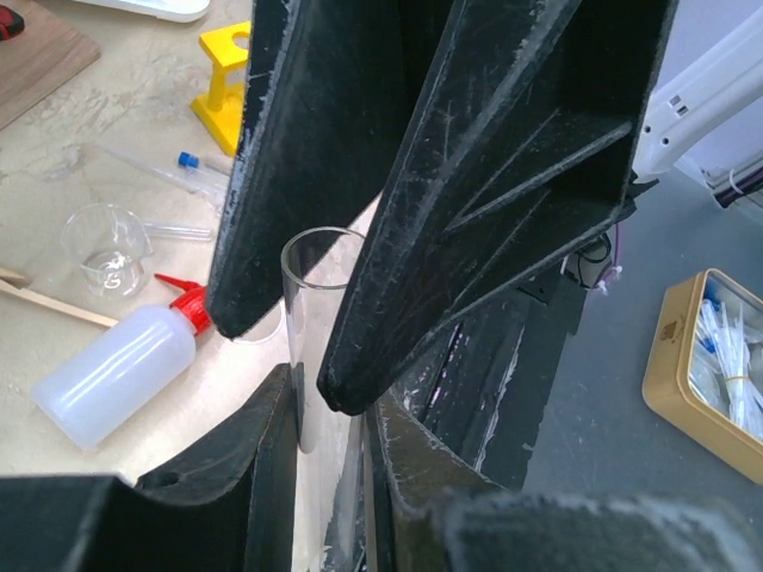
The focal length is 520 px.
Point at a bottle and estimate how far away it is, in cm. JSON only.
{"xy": [126, 366], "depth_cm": 36.1}
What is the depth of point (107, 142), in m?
0.48
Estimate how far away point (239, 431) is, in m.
0.09
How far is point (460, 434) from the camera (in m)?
0.48
